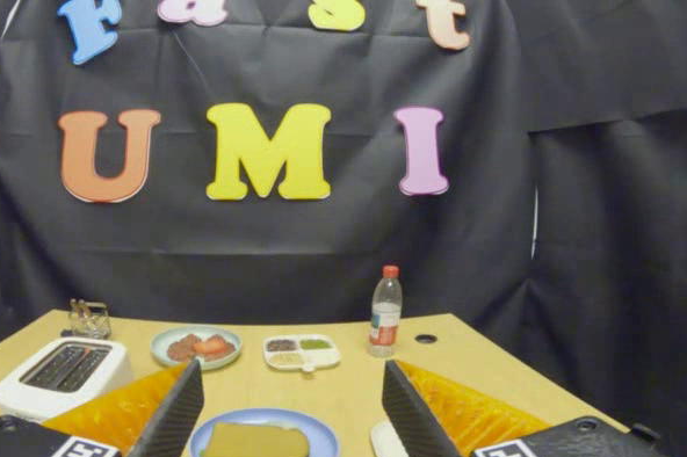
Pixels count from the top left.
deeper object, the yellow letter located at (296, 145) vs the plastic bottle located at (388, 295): the yellow letter
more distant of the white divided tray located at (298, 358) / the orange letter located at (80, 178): the orange letter
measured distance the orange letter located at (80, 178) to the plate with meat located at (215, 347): 67.4 cm
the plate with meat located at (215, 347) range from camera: 72.3 cm
